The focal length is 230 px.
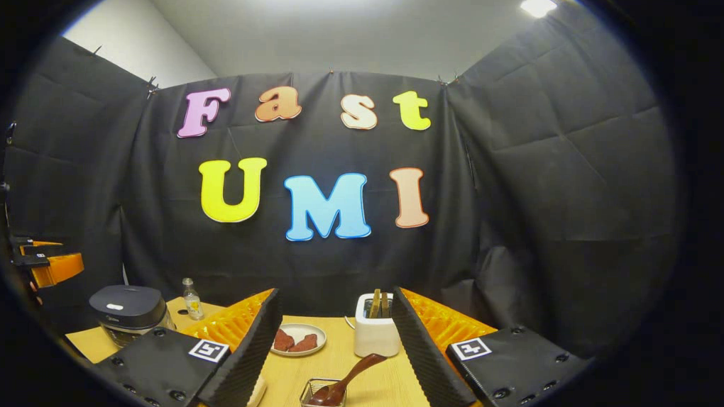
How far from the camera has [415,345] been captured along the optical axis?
0.300ft

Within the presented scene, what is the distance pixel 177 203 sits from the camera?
34.01 inches

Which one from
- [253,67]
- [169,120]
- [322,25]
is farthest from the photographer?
[253,67]

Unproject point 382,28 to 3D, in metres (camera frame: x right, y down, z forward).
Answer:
(0.299, -2.123, 1.762)

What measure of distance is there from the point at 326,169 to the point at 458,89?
1.076 metres

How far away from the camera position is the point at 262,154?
99.8 cm

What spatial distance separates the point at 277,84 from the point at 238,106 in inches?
10.69

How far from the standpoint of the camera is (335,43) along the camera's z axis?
2083mm

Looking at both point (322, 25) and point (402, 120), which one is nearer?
point (402, 120)

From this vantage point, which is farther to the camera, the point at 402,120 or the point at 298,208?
the point at 402,120

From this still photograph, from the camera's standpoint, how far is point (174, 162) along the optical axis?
0.890 meters

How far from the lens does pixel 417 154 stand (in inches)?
45.49

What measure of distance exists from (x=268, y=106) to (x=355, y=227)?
2.801 ft

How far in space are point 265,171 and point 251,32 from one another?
274.8cm

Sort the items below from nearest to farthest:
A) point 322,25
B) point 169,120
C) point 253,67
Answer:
point 169,120
point 322,25
point 253,67

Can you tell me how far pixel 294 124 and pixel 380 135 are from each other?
45.1cm

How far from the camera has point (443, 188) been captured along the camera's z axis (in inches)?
43.88

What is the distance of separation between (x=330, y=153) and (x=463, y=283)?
3.224 feet

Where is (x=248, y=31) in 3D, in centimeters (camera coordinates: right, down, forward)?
(-141.0, -260.3, 189.2)

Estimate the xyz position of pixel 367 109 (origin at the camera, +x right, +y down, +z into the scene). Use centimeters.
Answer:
(4.0, -58.1, 115.6)

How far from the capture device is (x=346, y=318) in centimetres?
78.6

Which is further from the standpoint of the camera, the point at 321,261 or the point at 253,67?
the point at 253,67

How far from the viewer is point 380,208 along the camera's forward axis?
1.064m
